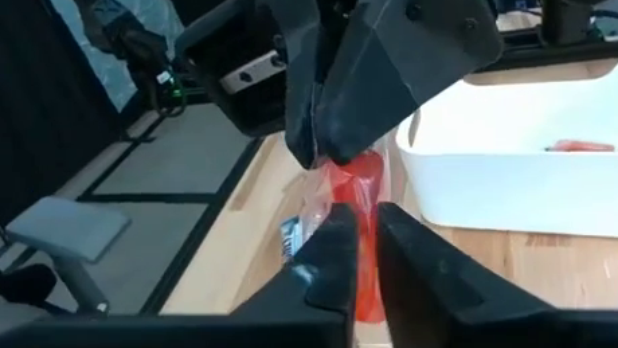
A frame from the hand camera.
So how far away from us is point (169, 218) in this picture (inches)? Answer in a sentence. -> The distance from the camera to point (169, 218) comes out to 77.1 inches.
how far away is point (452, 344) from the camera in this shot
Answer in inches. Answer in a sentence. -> Relative to the camera, point (452, 344) sits at a depth of 2.4 inches.
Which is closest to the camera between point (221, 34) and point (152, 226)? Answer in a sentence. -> Between point (152, 226) and point (221, 34), the nearer to the camera turns out to be point (221, 34).
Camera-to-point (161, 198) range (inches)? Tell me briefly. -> The depth of point (161, 198) is 83.8 inches.
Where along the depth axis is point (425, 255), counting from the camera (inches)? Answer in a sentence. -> The estimated depth of point (425, 255) from the camera is 3.0 inches.
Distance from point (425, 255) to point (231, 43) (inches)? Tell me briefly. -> The 3D distance between point (231, 43) and point (425, 255) comes to 5.9 inches.
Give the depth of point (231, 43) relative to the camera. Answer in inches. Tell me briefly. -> From the lens, point (231, 43) is about 7.7 inches away.
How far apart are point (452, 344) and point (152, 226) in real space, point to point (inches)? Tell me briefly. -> From point (452, 344) to point (152, 226) it is 79.5 inches.
